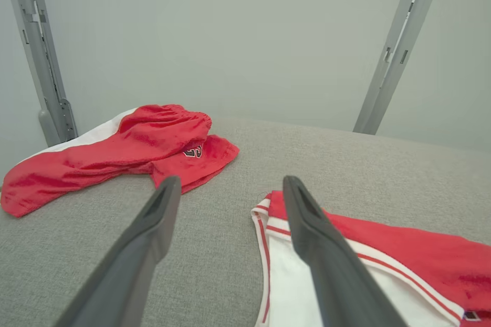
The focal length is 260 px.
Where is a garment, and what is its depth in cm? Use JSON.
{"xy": [154, 141], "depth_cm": 33.5}
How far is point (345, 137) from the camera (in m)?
0.472
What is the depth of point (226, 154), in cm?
35.8
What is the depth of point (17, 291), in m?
0.204
